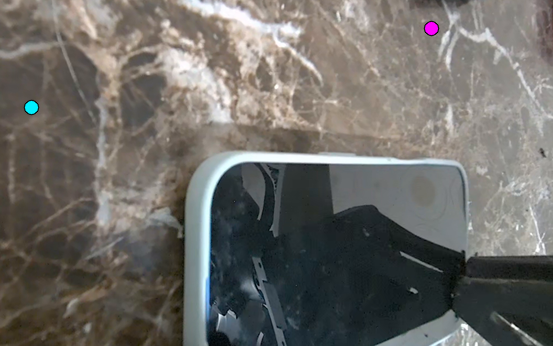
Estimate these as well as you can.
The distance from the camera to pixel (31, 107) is seventy millimetres.
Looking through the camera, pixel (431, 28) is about one hundred ninety-four millimetres away.
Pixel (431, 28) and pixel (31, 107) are one hundred eighty-three millimetres apart.
